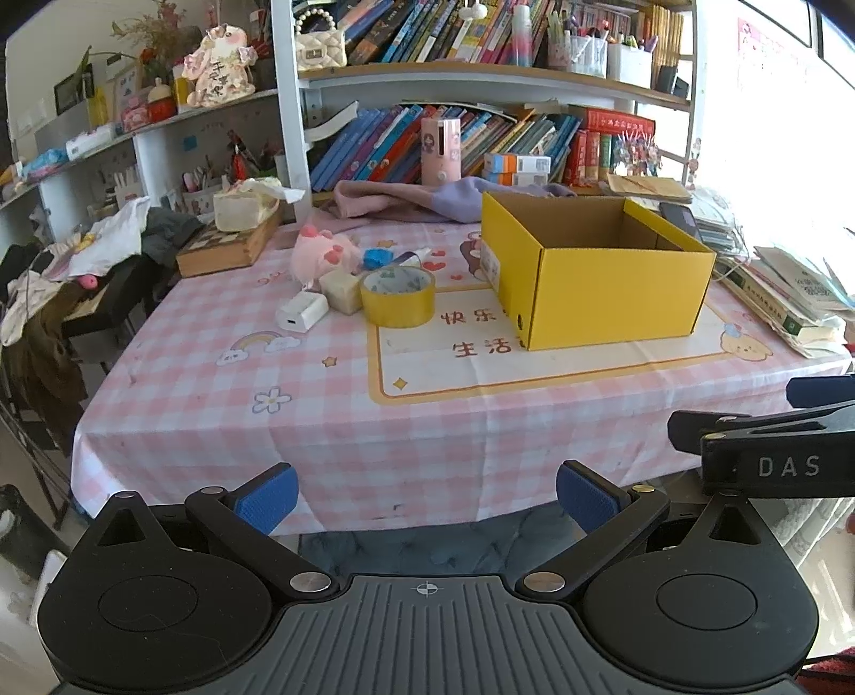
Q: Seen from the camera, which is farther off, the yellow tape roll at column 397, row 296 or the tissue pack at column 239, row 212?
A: tissue pack
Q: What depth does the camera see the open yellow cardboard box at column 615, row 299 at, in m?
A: 0.391
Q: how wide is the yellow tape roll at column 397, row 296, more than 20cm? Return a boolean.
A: False
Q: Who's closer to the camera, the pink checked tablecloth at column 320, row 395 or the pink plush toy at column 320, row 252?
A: pink checked tablecloth
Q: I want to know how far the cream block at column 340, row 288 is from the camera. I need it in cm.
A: 47.1
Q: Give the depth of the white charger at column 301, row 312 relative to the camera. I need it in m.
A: 0.446
